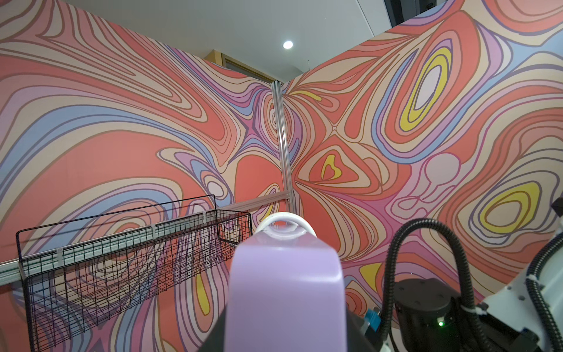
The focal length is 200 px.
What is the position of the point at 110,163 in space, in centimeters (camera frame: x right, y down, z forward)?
(-40.3, -2.1, 46.0)

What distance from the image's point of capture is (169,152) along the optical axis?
57.0 centimetres

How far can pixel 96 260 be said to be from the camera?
16.41 inches

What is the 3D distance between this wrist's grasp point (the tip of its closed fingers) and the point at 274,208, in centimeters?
79.4

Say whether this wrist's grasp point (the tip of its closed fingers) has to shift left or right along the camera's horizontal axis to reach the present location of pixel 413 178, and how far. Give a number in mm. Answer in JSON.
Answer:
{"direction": "right", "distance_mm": 433}

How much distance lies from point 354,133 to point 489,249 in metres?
0.509

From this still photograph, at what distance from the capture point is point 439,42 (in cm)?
59.3

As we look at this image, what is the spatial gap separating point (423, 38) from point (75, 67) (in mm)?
933

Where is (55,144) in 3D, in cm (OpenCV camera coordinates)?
(-45.6, -5.5, 39.3)

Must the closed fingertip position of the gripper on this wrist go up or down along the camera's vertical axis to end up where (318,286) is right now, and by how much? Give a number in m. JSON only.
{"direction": "up", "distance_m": 0.022}

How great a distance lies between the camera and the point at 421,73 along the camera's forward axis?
0.624 m

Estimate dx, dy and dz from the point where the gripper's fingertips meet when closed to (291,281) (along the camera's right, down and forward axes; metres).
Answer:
(0.002, -0.023, -0.041)

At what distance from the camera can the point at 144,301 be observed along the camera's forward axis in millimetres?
481

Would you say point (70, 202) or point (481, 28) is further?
point (481, 28)

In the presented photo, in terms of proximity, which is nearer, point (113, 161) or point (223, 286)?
point (113, 161)

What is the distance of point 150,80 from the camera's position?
552 millimetres

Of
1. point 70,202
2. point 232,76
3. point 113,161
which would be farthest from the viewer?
point 232,76

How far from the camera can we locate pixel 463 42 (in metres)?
0.562

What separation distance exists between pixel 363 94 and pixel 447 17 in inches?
11.29

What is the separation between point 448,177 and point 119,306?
0.925 m

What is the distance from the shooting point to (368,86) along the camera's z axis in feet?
2.358

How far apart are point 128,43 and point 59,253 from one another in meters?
0.488

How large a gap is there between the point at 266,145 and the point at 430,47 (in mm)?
652

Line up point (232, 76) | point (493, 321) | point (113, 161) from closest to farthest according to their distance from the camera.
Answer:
1. point (493, 321)
2. point (113, 161)
3. point (232, 76)

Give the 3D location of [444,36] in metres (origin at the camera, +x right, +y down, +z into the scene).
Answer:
(0.483, -0.382, 0.584)

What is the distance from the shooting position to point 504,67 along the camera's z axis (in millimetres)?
519
